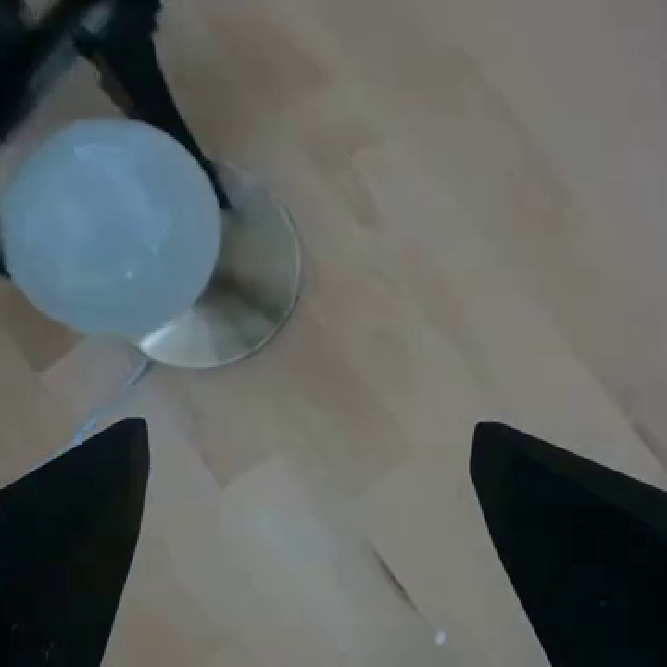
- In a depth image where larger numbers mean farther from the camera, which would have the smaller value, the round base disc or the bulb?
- The bulb
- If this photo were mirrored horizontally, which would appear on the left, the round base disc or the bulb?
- The round base disc
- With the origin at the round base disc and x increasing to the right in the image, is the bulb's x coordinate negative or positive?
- Negative
